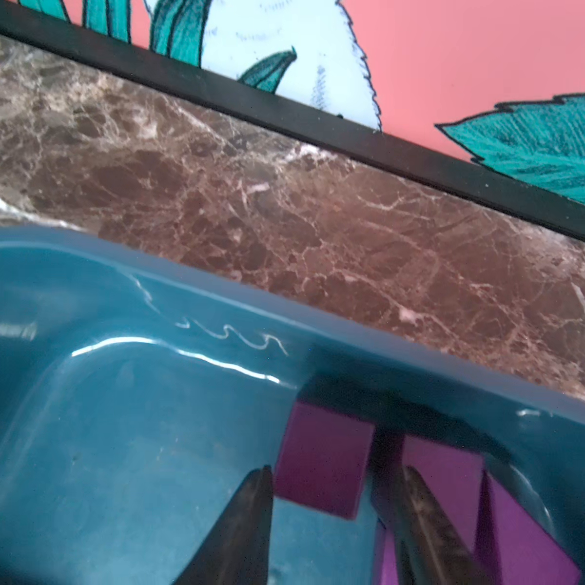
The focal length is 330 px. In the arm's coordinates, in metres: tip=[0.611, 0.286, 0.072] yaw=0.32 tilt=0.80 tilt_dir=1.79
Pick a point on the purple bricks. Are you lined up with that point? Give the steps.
Purple bricks: at (322, 440)
Where the gripper would land if lowered vertically: (325, 482)
Error right in the picture: about -0.001 m
Error up in the picture: about 0.012 m
Picture right, in the arm's axes = (cos(yaw), sin(yaw)) = (cos(0.32), sin(0.32)) = (0.949, 0.315)
Picture up, in the arm's axes = (-sin(yaw), cos(yaw)) = (-0.315, 0.949)
Move = error right * picture right + error up * picture up = -0.001 * (0.949, 0.315) + 0.012 * (-0.315, 0.949) = (-0.005, 0.011) m
Target = tip + move = (0.611, 0.286) + (-0.005, 0.011) = (0.606, 0.297) m
Distance to move = sqrt((-0.005)^2 + 0.011^2) = 0.012 m
Lined up (within 0.02 m)? 0.012 < 0.02, so yes
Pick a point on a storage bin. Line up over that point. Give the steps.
Storage bin: at (66, 404)
Where the gripper would land if lowered vertically: (325, 482)
Error right in the picture: about -0.100 m
Error up in the picture: about 0.022 m
Picture right, in the arm's axes = (cos(yaw), sin(yaw)) = (cos(0.32), sin(0.32)) = (0.949, 0.315)
Picture up, in the arm's axes = (-sin(yaw), cos(yaw)) = (-0.315, 0.949)
Move = error right * picture right + error up * picture up = -0.100 * (0.949, 0.315) + 0.022 * (-0.315, 0.949) = (-0.102, -0.011) m
Target = tip + move = (0.611, 0.286) + (-0.102, -0.011) = (0.509, 0.275) m
Distance to move = sqrt((-0.102)^2 + (-0.011)^2) = 0.103 m
Lined up to begin with (within 0.02 m)? 0.103 >= 0.02, so no
